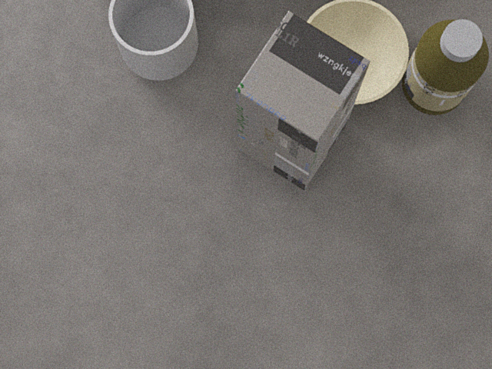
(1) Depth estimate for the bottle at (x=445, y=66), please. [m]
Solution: 0.830m
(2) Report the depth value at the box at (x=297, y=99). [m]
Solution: 0.733m
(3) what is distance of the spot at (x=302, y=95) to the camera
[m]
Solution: 0.733m
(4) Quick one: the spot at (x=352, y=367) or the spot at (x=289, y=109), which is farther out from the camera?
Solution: the spot at (x=352, y=367)
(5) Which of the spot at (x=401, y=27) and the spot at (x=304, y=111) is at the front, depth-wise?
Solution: the spot at (x=304, y=111)
